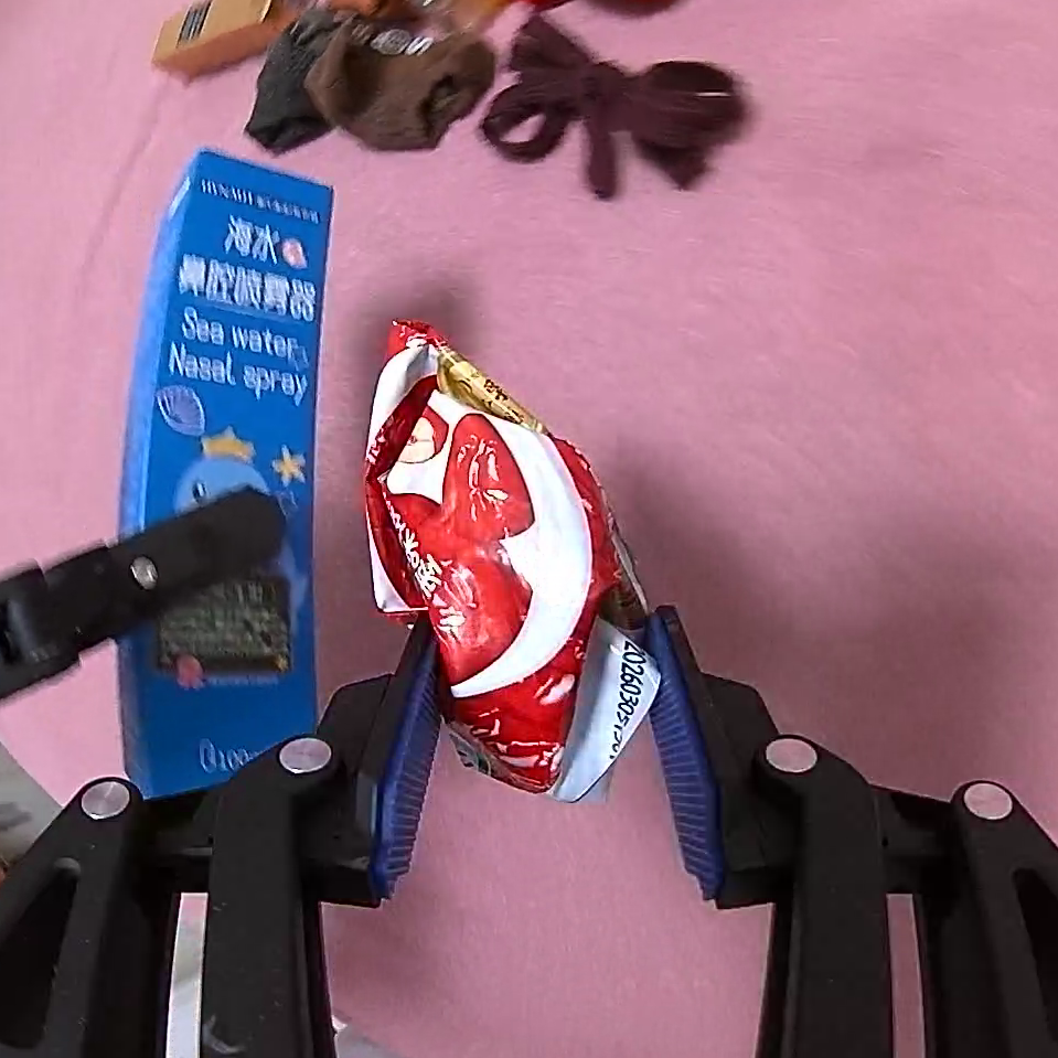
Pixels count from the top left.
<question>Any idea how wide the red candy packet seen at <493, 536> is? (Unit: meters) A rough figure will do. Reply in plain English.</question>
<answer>Best guess: 0.04 m.</answer>
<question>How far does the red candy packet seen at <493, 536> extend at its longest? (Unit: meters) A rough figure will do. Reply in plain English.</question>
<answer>close to 0.08 m</answer>
